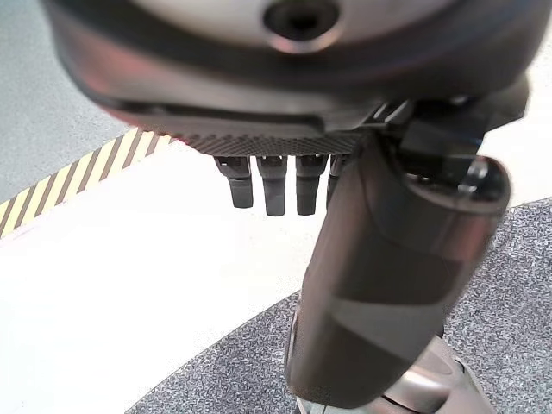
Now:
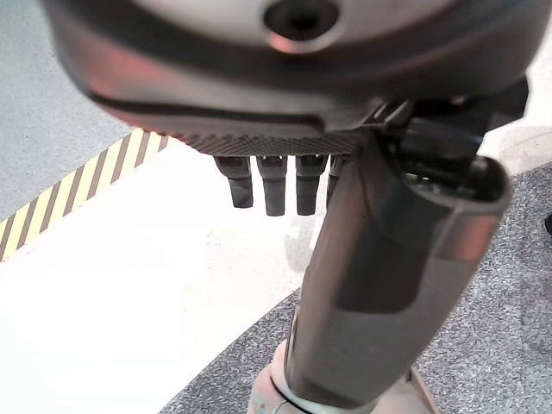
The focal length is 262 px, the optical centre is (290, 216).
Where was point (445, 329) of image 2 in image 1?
[482, 338]
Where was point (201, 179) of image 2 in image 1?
hidden
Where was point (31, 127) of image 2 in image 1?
hidden
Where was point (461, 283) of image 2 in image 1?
on the gripper
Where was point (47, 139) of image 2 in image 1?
hidden
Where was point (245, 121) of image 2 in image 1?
on the gripper
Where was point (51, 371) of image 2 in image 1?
[96, 308]
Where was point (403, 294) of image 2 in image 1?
on the gripper
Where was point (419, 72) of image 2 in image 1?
on the gripper
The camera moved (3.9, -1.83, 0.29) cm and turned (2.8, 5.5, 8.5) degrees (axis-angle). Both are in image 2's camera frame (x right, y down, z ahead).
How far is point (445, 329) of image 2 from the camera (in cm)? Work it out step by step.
Same point in image 1: (482, 338)
Lens distortion: small
Without the rotation = (482, 338) rotated by (-2.8, -5.5, -8.5) degrees = (465, 318)
Parallax in x = 465 - 445 = 20 px
Pixels from centre = 465 - 290 = 175 px
Depth = (focal length * move right - pixels from centre * move ahead) / parallax = (262 * 3.9 - 175 * 0.29) / 20 = (1021.8 - 50.75) / 20 = 971.05 / 20 = 48.6 cm
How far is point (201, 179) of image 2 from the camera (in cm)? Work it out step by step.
Same point in image 1: hidden, so can't triangulate
Depth by eye ≈ 56.7 cm
